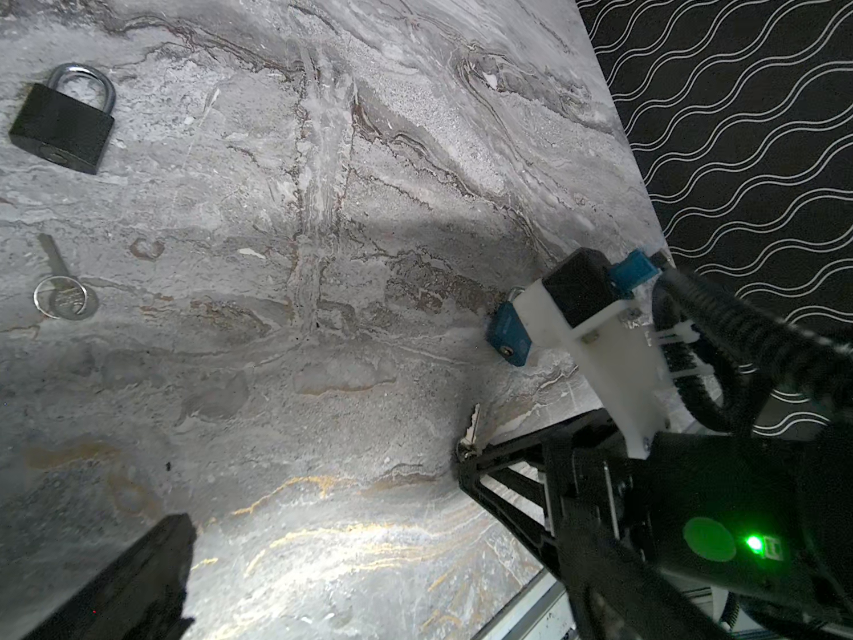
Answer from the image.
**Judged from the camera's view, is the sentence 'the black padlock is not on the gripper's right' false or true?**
true

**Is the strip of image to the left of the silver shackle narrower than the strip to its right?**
yes

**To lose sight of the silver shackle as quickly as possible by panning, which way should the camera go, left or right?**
right

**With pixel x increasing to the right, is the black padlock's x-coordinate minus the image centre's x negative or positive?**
negative

